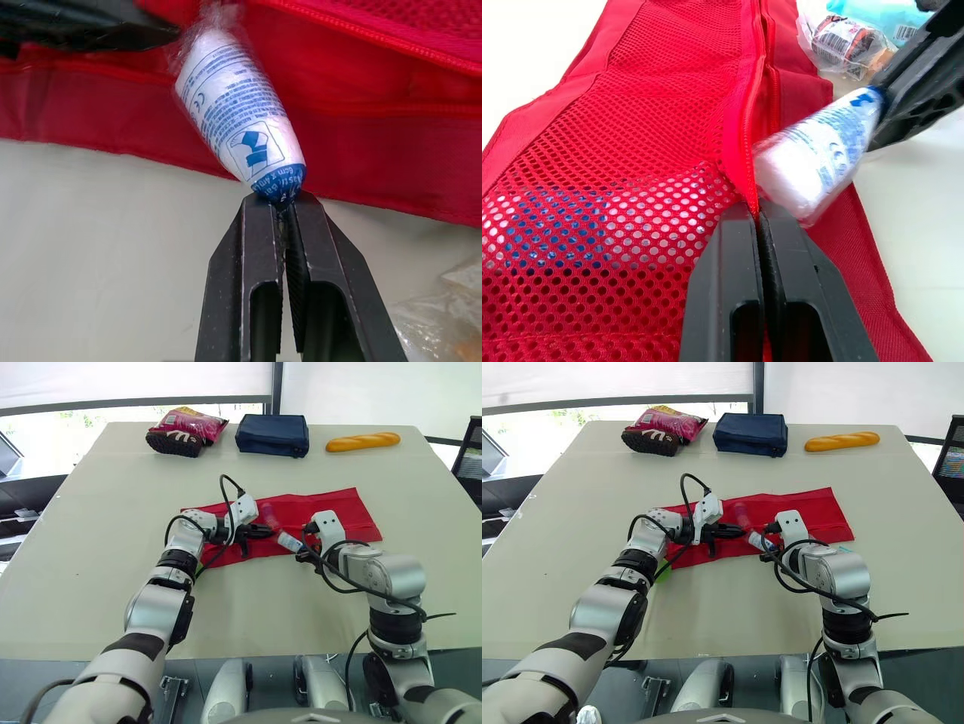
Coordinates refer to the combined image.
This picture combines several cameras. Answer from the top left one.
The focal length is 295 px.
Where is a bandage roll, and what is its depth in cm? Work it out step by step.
Pixel: (237, 113)
Edges: (205, 140), (276, 95)
Apparent span = sqrt((276 - 205)^2 + (140 - 95)^2) = 84 px
Physical span: about 2.8 cm
Depth = focal length * physical span / apparent span = 295 * 2.8 / 84 = 9.8 cm
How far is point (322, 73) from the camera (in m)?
0.111
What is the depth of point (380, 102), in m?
0.107
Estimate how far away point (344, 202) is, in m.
0.115
